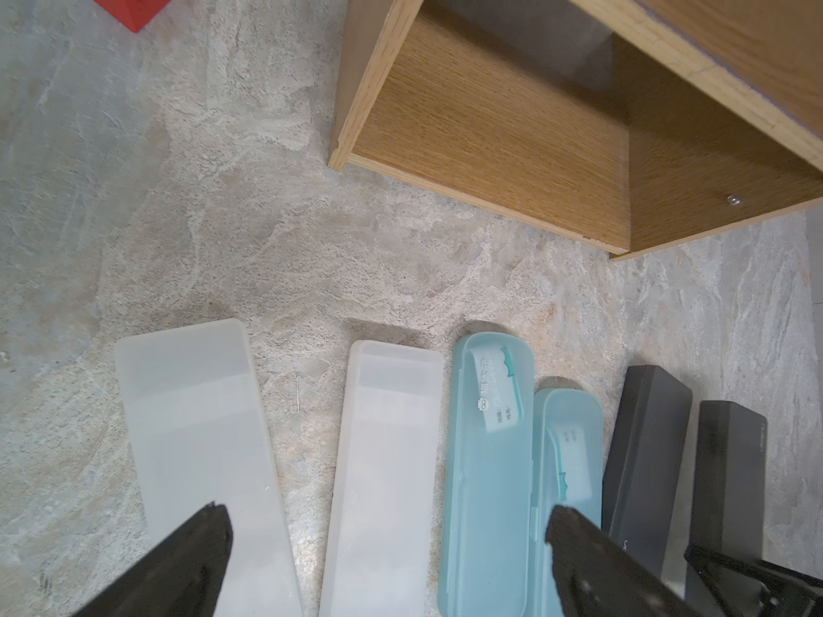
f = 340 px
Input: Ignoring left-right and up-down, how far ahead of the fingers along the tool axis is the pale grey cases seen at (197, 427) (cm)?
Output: About 9 cm along the axis.
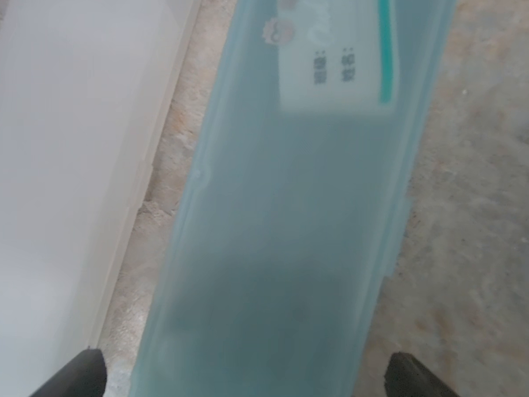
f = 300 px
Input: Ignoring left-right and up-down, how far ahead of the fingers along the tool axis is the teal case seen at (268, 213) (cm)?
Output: About 3 cm along the axis.
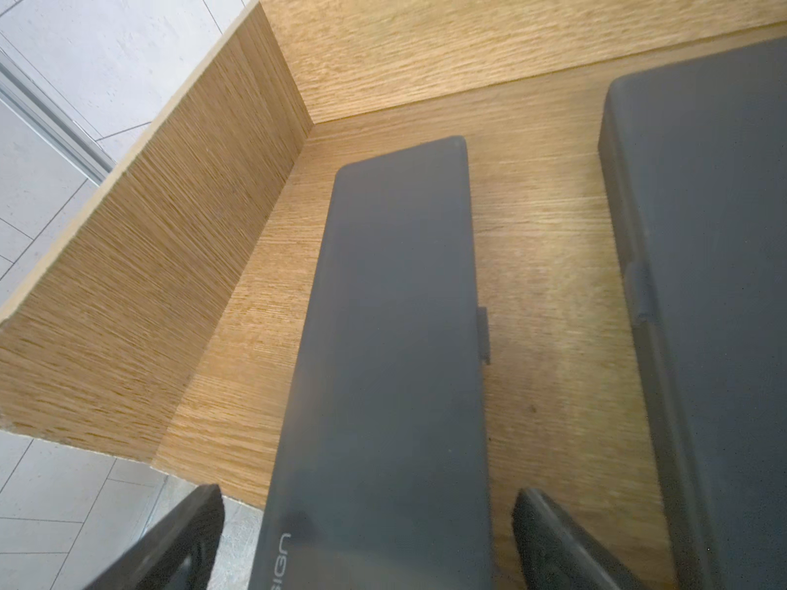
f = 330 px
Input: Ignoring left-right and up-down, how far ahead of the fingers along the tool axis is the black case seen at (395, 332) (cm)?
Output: About 4 cm along the axis.
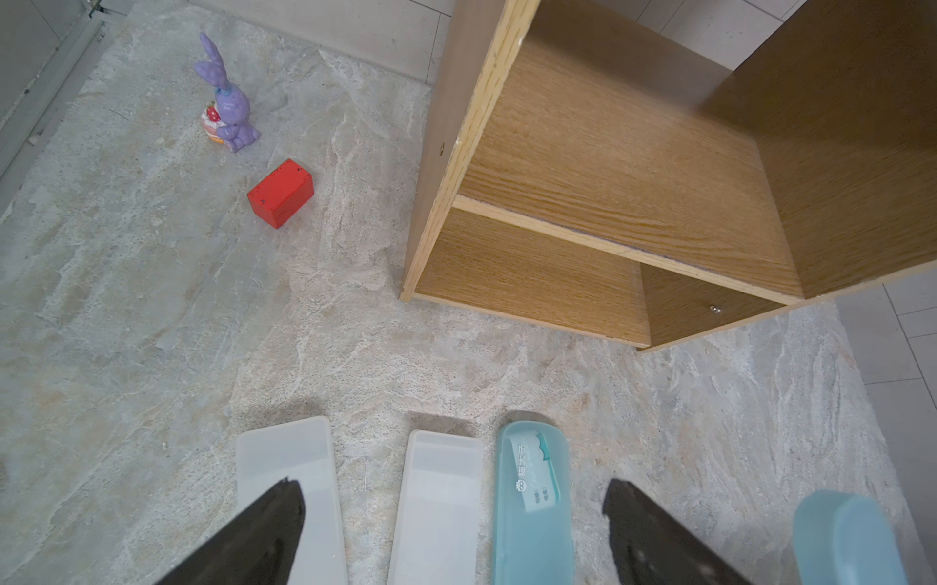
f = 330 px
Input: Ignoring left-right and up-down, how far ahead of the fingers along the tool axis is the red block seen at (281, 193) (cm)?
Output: About 26 cm along the axis.
